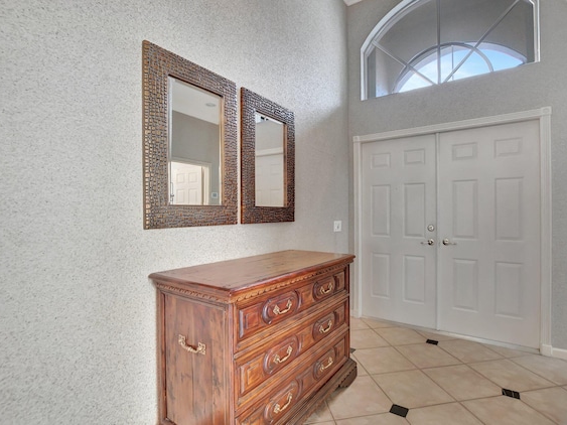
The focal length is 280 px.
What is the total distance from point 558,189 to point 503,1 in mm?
1912

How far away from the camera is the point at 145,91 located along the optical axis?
1363mm

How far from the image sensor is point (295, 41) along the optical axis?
2.46 m

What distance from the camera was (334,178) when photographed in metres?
3.06

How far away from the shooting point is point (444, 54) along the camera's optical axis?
2.92 meters

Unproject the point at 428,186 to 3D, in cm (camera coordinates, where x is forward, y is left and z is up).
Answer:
(292, -153, 27)

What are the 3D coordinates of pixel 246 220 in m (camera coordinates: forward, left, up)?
(1.92, 0.25, -0.05)

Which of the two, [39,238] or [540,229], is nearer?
[39,238]

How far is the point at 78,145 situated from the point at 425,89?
10.1ft

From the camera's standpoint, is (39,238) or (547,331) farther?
(547,331)

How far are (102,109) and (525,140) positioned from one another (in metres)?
3.21

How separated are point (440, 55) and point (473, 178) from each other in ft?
4.47

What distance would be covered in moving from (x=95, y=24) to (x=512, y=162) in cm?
319

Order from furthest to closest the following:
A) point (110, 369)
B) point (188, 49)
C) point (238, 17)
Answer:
point (238, 17) → point (188, 49) → point (110, 369)

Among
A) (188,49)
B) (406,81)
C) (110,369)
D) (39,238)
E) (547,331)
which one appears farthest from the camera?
(406,81)

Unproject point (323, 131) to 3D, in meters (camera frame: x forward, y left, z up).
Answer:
(2.88, -0.42, 0.83)

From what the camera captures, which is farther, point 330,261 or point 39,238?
point 330,261

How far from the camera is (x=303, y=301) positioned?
158 centimetres

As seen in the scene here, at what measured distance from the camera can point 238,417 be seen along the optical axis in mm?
1178

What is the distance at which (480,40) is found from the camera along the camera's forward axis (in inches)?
108

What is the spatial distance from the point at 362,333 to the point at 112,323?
2394 millimetres

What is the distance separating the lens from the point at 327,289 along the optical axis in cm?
179

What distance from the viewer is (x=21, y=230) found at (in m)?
1.02
